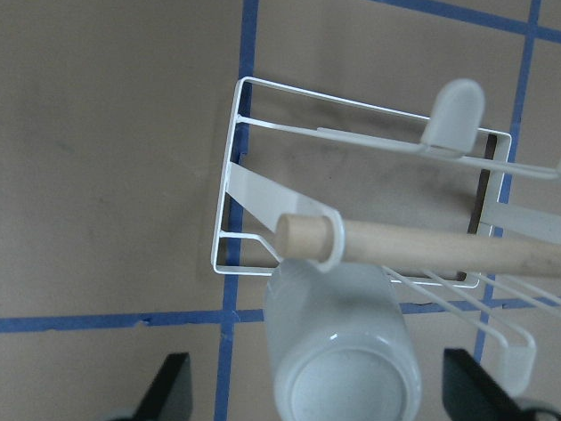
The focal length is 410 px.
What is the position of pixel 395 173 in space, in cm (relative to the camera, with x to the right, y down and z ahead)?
(9.0, -2.9, 32.2)

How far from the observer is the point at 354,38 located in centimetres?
29.3

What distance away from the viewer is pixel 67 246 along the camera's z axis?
26.3 centimetres

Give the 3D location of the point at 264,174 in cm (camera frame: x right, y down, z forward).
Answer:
(-1.2, -2.5, 29.1)

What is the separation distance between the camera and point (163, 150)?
0.883 feet

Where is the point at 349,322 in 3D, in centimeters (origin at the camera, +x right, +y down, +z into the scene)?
(2.6, 4.3, 15.7)

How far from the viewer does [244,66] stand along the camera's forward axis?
0.900 feet

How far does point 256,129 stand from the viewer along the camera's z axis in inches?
11.16

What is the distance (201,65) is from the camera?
267 mm

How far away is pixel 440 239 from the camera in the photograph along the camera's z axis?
0.443ft

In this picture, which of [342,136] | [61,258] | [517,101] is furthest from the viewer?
[517,101]

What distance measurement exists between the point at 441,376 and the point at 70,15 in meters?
0.399

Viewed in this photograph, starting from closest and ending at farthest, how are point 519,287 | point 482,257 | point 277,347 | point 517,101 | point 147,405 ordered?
point 147,405
point 482,257
point 277,347
point 517,101
point 519,287

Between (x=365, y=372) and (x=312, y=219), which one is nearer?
(x=312, y=219)

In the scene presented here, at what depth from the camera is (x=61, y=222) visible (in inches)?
10.20

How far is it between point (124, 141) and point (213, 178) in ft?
0.199

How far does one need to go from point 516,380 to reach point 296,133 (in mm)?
194

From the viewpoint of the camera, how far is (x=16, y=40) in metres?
0.235

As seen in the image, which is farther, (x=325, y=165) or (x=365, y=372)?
(x=325, y=165)

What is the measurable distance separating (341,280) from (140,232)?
152 mm

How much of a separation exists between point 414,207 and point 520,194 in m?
0.106

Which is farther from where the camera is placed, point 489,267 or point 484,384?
point 489,267

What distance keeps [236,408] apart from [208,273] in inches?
4.43
